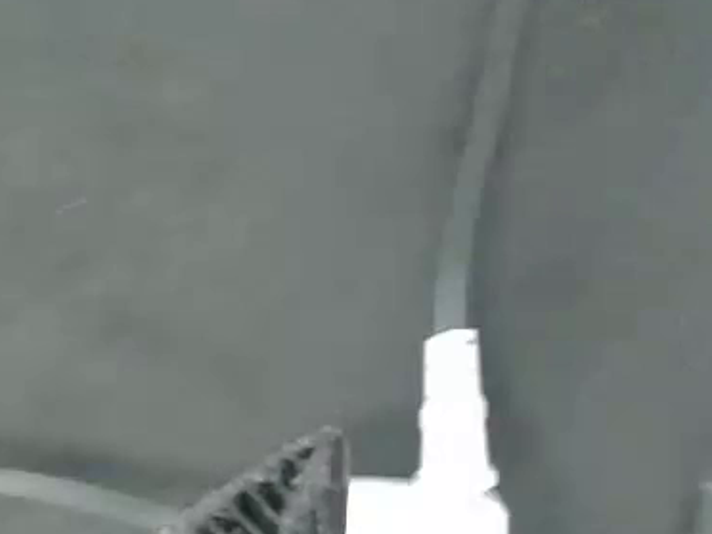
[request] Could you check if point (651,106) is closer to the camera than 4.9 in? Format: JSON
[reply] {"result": false}
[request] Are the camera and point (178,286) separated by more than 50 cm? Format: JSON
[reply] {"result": false}
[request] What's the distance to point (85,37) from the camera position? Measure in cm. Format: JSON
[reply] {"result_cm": 21.4}
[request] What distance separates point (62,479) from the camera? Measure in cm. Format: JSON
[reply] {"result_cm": 21.5}
